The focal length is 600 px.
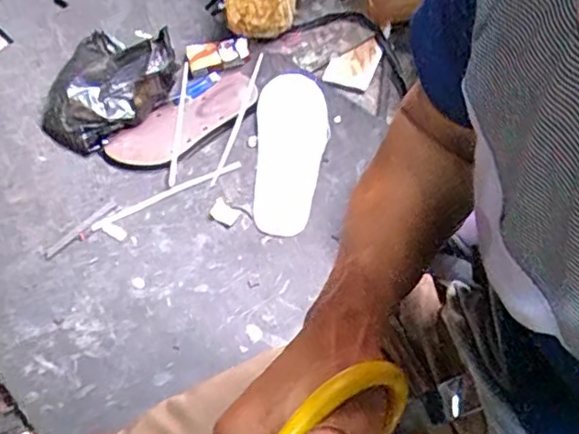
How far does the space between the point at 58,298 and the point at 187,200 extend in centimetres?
21.6

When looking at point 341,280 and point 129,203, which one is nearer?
point 341,280

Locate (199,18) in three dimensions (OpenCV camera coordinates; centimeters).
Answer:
(-15.0, -32.9, 99.8)

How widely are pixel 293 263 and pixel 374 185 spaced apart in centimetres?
40.6

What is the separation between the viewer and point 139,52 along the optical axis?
0.876m

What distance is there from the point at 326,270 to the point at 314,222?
0.071m

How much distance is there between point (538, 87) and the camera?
0.250 meters

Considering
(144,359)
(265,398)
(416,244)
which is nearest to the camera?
(265,398)

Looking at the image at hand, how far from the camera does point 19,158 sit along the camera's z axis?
86.2 centimetres

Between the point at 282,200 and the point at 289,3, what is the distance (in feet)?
1.086

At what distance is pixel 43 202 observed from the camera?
0.834m

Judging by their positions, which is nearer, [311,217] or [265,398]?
[265,398]

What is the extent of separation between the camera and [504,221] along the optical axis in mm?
300

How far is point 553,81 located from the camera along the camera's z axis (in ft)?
0.788

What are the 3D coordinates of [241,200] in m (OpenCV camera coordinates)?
(-0.069, -0.024, 0.854)

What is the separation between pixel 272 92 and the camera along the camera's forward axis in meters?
0.905

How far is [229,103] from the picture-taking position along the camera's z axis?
0.908 meters

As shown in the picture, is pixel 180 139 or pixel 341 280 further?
pixel 180 139

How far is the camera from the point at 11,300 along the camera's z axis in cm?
74.7

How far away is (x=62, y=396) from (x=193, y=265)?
22.5 centimetres

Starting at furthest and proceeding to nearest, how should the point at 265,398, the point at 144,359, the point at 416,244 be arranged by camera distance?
1. the point at 144,359
2. the point at 416,244
3. the point at 265,398

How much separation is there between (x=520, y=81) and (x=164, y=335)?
59.5 centimetres

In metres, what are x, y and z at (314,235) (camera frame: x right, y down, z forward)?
(0.034, 0.026, 0.820)
